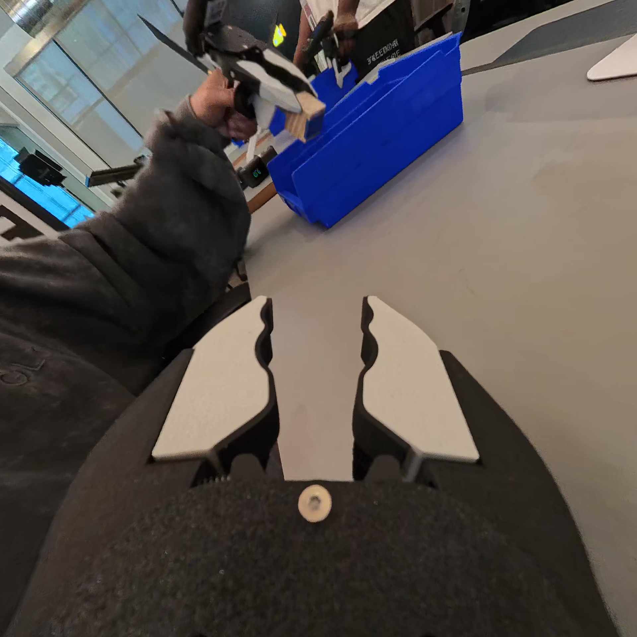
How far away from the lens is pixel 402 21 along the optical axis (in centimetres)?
100.1

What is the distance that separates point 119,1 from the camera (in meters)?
3.311

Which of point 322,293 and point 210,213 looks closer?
point 322,293

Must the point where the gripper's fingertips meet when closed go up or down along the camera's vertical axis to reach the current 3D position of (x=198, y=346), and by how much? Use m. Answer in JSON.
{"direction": "down", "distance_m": 0.019}

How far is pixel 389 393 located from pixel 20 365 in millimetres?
360

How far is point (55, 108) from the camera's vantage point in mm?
3644

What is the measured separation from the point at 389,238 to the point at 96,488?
1.086 ft

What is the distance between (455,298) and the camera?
0.727ft

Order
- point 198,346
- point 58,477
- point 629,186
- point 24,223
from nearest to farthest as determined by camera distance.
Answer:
point 198,346
point 629,186
point 58,477
point 24,223

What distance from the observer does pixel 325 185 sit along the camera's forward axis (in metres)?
0.388

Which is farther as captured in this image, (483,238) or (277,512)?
(483,238)

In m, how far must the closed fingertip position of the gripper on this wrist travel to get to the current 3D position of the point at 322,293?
0.190

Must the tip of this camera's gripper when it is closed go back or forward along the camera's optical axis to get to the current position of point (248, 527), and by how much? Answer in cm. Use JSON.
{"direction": "back", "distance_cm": 9.8}

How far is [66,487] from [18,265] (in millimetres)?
276

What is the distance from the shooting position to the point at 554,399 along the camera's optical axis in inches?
5.75

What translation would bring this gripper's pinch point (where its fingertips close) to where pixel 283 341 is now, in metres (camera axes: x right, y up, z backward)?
(-0.041, -0.037, -0.170)

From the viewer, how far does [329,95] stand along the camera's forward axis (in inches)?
35.71

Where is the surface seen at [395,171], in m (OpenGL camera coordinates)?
(0.120, 0.231, -0.418)

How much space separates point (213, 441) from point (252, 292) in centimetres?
40.0

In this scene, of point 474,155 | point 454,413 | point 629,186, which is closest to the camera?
point 454,413

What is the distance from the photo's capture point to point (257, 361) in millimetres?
86

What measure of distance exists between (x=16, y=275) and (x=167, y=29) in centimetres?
525.5

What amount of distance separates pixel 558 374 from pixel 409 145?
0.384 m

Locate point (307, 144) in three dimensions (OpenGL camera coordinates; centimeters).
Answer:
(-2.2, 34.6, -53.2)

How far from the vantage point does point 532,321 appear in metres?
0.177

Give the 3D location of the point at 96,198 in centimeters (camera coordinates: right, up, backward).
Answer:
(-330.9, 177.9, -397.5)

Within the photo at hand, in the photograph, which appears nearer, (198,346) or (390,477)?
(390,477)
